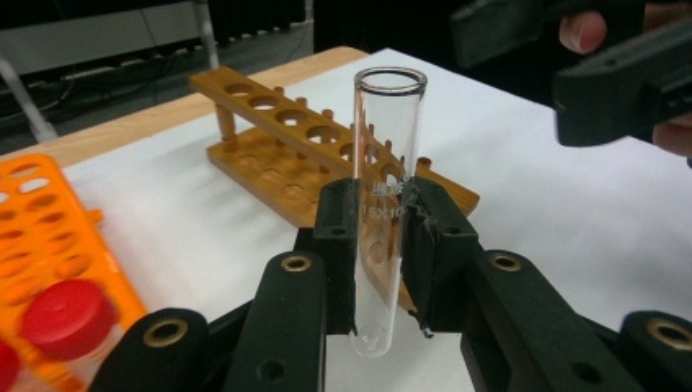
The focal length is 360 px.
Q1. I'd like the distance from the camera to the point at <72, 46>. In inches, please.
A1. Maybe 52.9in.

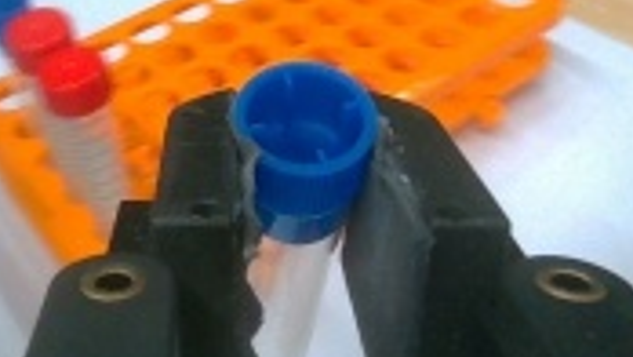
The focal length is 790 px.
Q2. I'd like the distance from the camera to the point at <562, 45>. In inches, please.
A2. Maybe 16.0in.

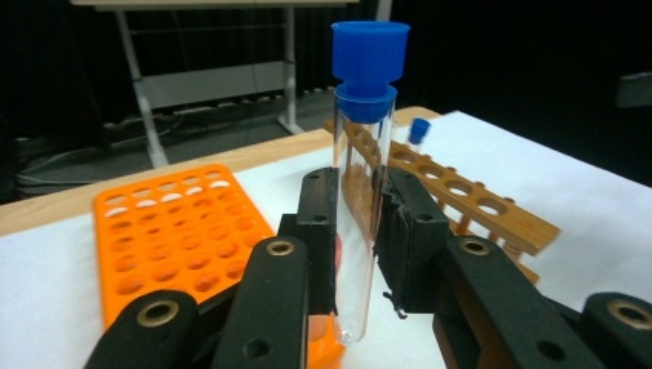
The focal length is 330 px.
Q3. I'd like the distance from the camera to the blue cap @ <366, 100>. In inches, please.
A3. Maybe 2.5in.

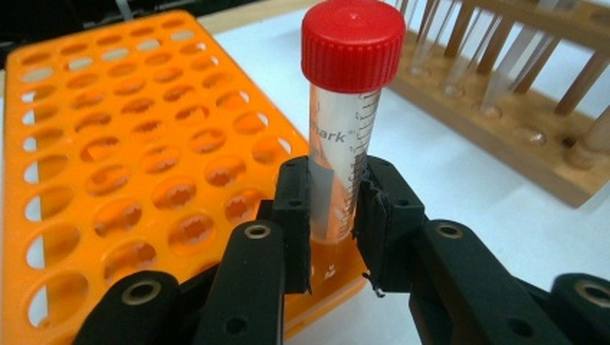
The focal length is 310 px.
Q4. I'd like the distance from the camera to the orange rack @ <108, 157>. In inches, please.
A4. Maybe 5.6in.

